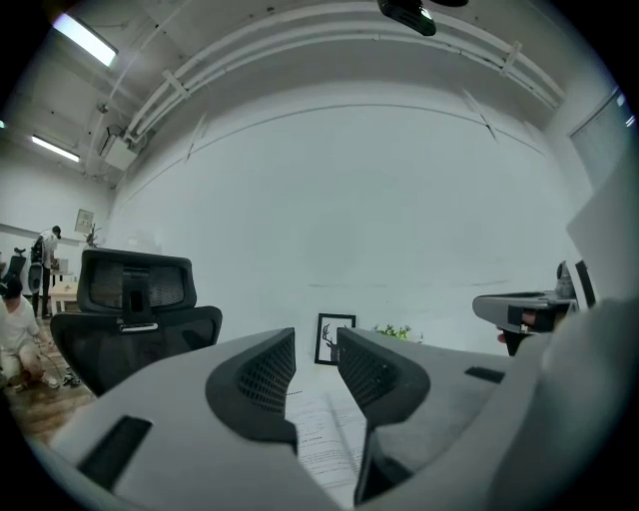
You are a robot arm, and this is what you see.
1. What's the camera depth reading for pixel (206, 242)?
0.796 meters
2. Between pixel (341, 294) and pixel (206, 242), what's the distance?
0.842 meters
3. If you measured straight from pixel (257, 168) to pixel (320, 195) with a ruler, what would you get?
0.455 meters
